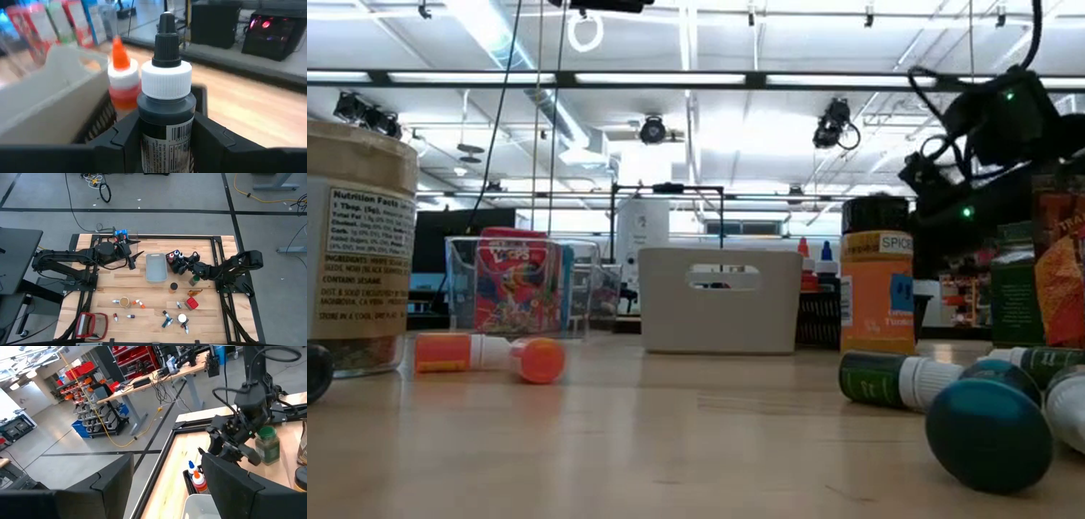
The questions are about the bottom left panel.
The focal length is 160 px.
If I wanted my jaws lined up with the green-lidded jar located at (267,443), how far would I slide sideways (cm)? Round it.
29 centimeters right, approximately.

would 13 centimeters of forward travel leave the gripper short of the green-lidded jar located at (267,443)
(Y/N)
Y

